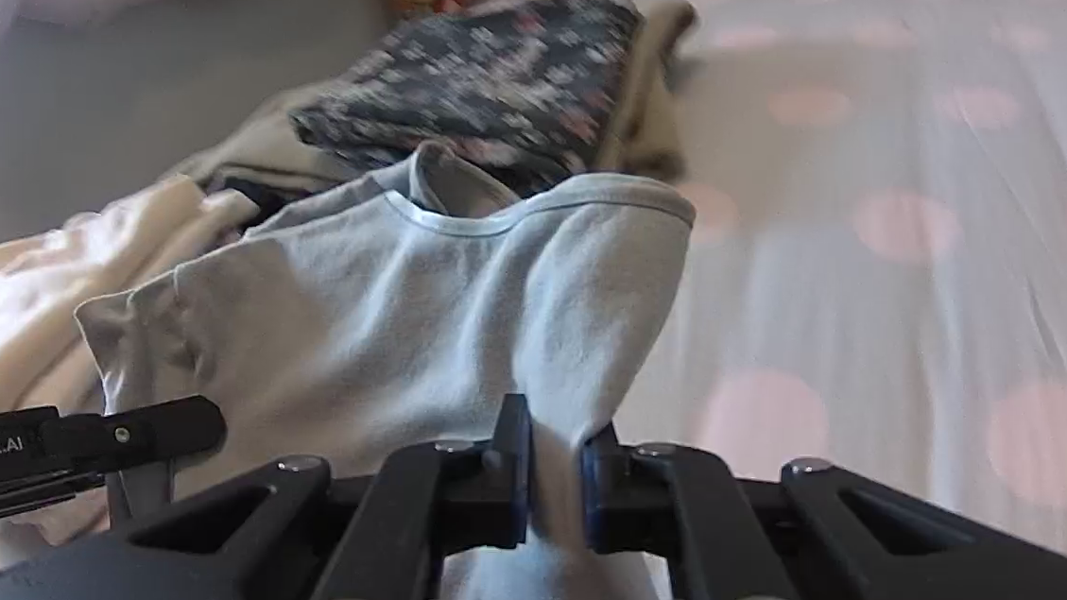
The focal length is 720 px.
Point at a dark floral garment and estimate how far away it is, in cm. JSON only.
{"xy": [520, 83], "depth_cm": 53.4}
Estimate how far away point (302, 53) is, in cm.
187.5
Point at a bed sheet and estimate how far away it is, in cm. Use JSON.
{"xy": [1007, 253], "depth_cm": 35.7}
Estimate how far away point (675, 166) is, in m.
0.527
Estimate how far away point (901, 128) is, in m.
0.489
